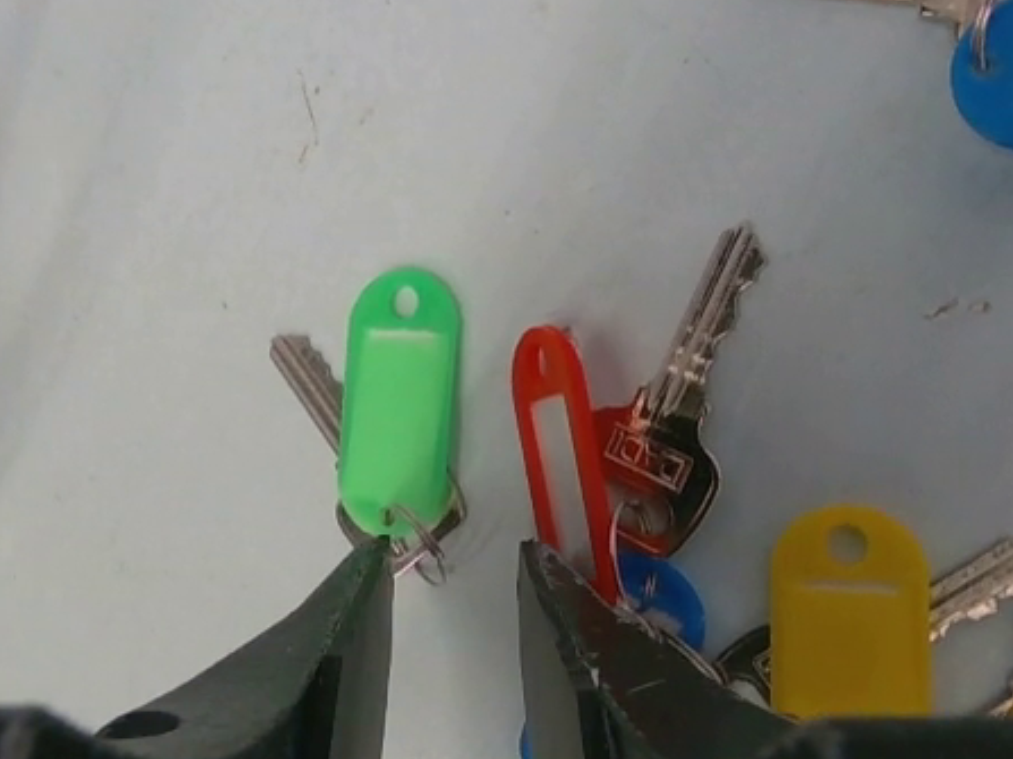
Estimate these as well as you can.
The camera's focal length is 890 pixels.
approx. length of the green-tagged key	2 in
the table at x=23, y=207 depth estimate	8 in
camera range to the green-tagged key	6 in
